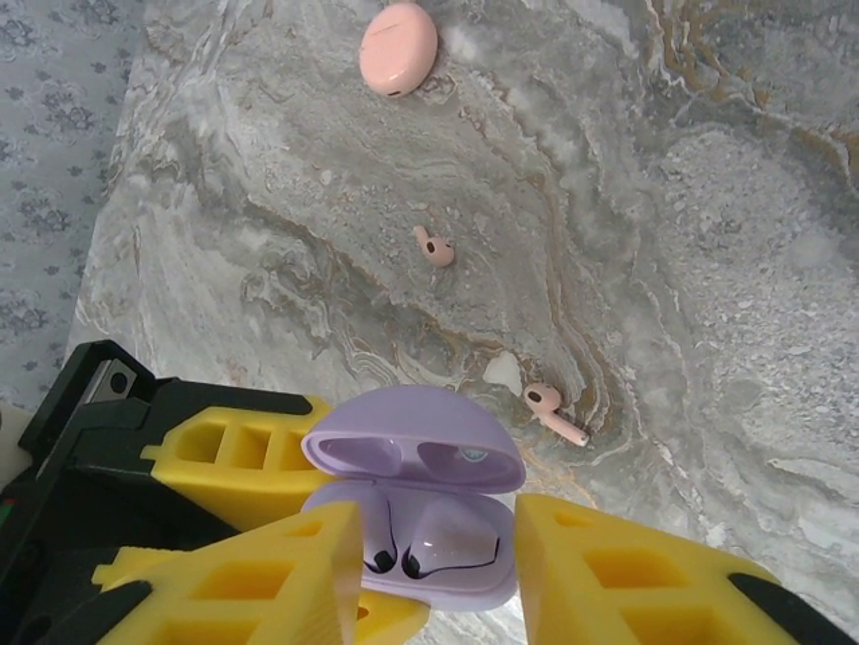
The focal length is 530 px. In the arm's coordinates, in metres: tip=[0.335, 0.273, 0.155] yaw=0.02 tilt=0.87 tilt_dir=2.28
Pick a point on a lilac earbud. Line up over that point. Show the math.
Lilac earbud: pixel (454, 538)
Going straight down, the gripper lands at: (481, 510)
Error right in the image ≈ -0.004 m
Error up in the image ≈ -0.005 m
Image right, in the arm's axes = (cos(yaw), sin(yaw)) = (cos(0.02), sin(0.02)) = (1.000, 0.020)
Image up, in the arm's axes = (-sin(yaw), cos(yaw)) = (-0.020, 1.000)
Move = error right × image right + error up × image up = -0.004 × (1.000, 0.020) + (-0.005) × (-0.020, 1.000) = (-0.004, -0.005) m
New position = tip + move = (0.335, 0.273) + (-0.004, -0.005) = (0.331, 0.268) m
Distance to move = √((-0.004)² + (-0.005)²) = 0.006 m
Lined up before the move (within 0.02 m)? 0.006 < 0.02, so yes
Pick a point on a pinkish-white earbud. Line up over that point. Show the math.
Pinkish-white earbud: pixel (541, 397)
Going straight down, the gripper lands at: (481, 510)
Error right in the image ≈ -0.039 m, ignoring height (the point only appears right of the landing spot because of the viewpoint)
Error up in the image ≈ 0.027 m
Image right, in the arm's axes = (cos(yaw), sin(yaw)) = (cos(0.02), sin(0.02)) = (1.000, 0.020)
Image up, in the arm's axes = (-sin(yaw), cos(yaw)) = (-0.020, 1.000)
Move = error right × image right + error up × image up = -0.039 × (1.000, 0.020) + 0.027 × (-0.020, 1.000) = (-0.040, 0.026) m
New position = tip + move = (0.335, 0.273) + (-0.040, 0.026) = (0.295, 0.299) m
Distance to move = √((-0.040)² + 0.026²) = 0.048 m
Lined up before the move (within 0.02 m)? 0.048 ≥ 0.02, so no
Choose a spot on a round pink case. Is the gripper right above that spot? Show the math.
Round pink case: pixel (400, 39)
Going straight down, the gripper lands at: (481, 510)
Error right in the image ≈ -0.102 m
Error up in the image ≈ 0.220 m
Image right, in the arm's axes = (cos(yaw), sin(yaw)) = (cos(0.02), sin(0.02)) = (1.000, 0.020)
Image up, in the arm's axes = (-sin(yaw), cos(yaw)) = (-0.020, 1.000)
Move = error right × image right + error up × image up = -0.102 × (1.000, 0.020) + 0.220 × (-0.020, 1.000) = (-0.106, 0.218) m
New position = tip + move = (0.335, 0.273) + (-0.106, 0.218) = (0.229, 0.491) m
Distance to move = √((-0.106)² + 0.218²) = 0.242 m
Lined up (within 0.02 m)? 0.242 ≥ 0.02, so no
